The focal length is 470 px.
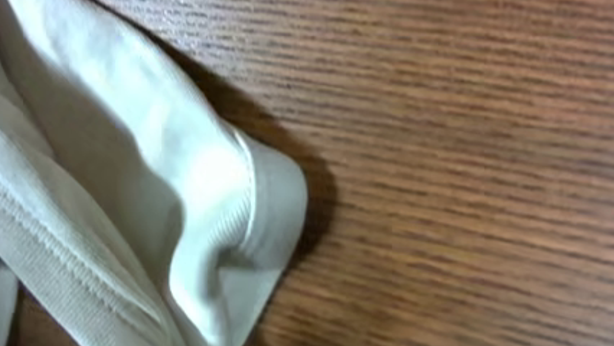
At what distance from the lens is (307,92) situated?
0.104 meters

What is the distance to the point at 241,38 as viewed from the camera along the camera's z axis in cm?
10.6

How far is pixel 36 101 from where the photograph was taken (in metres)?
0.123

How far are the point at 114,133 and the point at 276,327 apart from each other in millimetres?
64

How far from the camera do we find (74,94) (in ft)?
0.388

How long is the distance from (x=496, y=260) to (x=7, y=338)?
0.147 meters

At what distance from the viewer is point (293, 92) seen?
105 millimetres

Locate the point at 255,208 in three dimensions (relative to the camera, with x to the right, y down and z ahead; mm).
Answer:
(-11, 8, 100)

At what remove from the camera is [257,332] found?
119 millimetres

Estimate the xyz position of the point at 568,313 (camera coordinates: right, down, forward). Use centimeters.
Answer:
(5.4, 2.9, 9.6)

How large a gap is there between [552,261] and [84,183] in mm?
113

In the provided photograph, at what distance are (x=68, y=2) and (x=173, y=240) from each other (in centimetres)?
6.3

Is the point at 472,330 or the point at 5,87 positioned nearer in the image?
the point at 472,330

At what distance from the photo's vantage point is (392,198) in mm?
102

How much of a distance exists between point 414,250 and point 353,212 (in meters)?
0.016

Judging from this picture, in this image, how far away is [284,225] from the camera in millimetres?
104

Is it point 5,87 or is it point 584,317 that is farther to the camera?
point 5,87

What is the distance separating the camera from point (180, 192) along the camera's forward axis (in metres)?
0.112

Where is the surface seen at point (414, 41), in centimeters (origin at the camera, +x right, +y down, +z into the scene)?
(2.1, -2.6, 9.5)

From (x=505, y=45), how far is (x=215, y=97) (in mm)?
62
